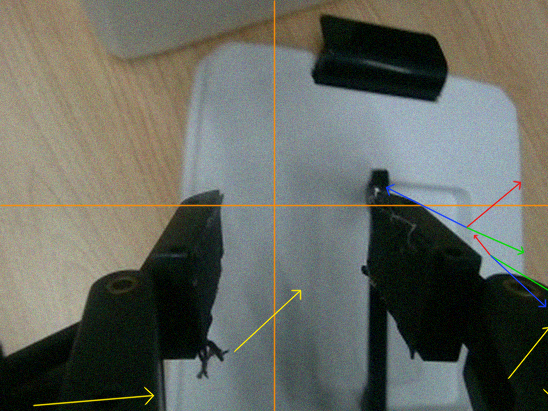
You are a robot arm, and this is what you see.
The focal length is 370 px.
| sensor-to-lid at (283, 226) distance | 169 millimeters |
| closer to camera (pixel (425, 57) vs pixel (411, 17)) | pixel (425, 57) |
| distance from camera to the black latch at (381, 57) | 179 millimeters |
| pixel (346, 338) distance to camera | 172 millimeters |
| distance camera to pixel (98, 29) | 173 millimeters |
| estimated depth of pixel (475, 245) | 198 millimeters |
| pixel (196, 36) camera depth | 182 millimeters |
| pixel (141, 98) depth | 185 millimeters |
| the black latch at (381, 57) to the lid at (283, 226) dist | 93 millimeters |
